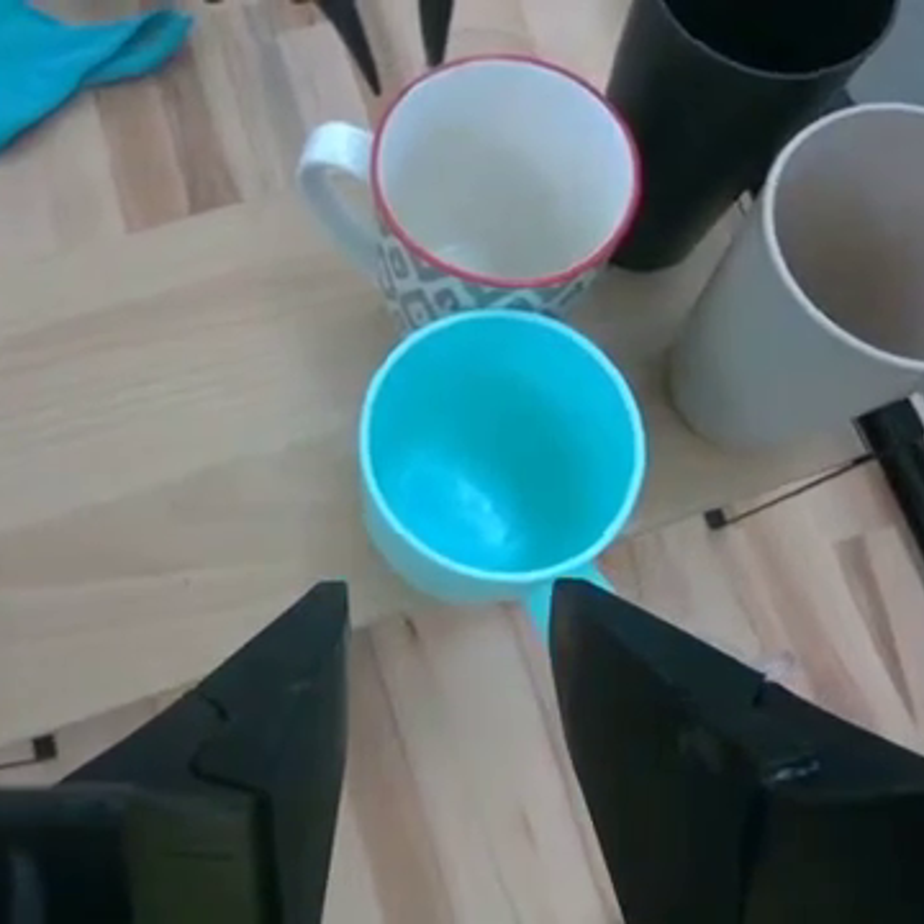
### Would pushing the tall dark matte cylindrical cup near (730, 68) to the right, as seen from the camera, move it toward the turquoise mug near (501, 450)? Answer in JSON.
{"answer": "no"}

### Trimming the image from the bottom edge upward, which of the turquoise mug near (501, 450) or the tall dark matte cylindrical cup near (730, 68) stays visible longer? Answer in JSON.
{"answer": "the tall dark matte cylindrical cup"}

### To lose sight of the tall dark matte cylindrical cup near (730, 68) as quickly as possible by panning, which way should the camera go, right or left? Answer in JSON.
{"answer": "left"}

